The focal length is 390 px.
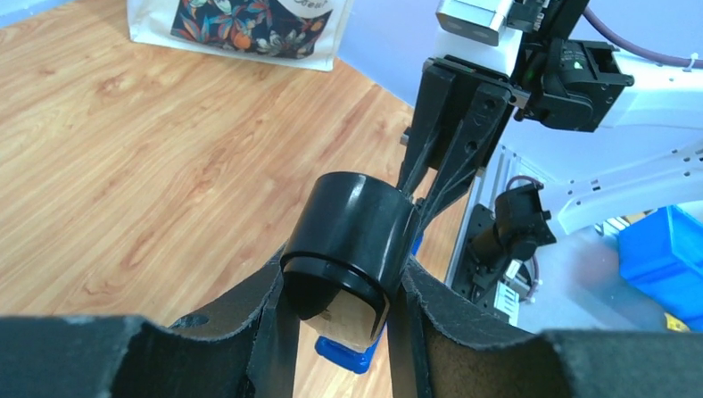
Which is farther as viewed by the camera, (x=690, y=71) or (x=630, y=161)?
(x=630, y=161)

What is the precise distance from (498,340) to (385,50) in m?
0.804

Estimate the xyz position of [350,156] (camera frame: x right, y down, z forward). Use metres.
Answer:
(-0.003, -0.070, 0.640)

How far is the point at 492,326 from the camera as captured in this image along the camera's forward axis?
71 millimetres

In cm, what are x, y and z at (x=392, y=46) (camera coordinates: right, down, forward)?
(8.4, -30.8, 78.2)

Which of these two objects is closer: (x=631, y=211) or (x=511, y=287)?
(x=631, y=211)

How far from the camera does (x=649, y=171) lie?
1.474 ft

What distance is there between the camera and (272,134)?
1.960 feet

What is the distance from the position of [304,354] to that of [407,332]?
0.386m

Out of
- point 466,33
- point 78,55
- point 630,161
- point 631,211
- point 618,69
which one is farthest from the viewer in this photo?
point 630,161

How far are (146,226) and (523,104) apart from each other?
413 mm

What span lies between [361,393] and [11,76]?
58.2 cm

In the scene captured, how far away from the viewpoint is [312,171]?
59.1 cm

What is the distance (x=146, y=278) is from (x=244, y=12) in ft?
1.325

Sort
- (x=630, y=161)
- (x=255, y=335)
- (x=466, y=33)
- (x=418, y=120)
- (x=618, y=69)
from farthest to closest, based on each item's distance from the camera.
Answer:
(x=630, y=161)
(x=618, y=69)
(x=418, y=120)
(x=466, y=33)
(x=255, y=335)

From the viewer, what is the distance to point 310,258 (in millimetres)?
108

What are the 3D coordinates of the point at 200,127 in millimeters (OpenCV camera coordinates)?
(-217, -103, 551)

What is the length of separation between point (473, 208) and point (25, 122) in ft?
2.150

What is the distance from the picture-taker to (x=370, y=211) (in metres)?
0.110

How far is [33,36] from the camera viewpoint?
1.701ft

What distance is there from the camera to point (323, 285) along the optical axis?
106 mm

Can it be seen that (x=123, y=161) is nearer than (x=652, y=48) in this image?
Yes

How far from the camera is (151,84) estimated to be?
555 mm
